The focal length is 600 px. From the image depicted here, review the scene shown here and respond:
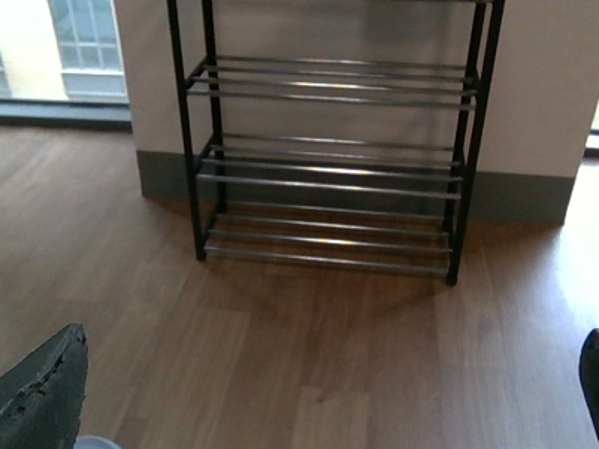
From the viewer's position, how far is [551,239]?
43.83 inches

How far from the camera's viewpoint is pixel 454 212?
46.74 inches

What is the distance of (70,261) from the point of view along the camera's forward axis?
3.355 feet

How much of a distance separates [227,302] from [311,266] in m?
0.165

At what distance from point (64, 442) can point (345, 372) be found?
767mm

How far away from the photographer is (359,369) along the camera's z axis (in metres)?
0.835

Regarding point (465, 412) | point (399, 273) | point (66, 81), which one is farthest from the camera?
point (66, 81)

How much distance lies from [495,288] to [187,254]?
0.526 meters

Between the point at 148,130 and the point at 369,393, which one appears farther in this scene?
the point at 148,130

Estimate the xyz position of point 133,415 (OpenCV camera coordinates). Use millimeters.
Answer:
(-215, 248, 770)

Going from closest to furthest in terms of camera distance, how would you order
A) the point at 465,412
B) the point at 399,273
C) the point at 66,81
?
the point at 465,412, the point at 399,273, the point at 66,81

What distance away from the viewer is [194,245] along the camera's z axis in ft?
3.384

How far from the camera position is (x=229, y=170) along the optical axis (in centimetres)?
119.7

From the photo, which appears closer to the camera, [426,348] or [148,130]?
[426,348]

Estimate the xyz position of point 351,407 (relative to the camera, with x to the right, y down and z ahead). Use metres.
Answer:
(0.067, 0.239, 0.779)

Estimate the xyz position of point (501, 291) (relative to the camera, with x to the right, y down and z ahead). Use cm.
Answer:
(33.0, 11.0, 98.4)

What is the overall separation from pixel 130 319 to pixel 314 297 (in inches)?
11.34

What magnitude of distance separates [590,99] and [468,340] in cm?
52.2

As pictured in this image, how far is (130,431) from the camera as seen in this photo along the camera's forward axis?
749 mm

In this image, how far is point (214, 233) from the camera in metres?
1.088

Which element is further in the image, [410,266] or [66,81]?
[66,81]

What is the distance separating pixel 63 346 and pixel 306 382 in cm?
75.2

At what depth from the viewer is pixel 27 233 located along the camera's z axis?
109.4 cm
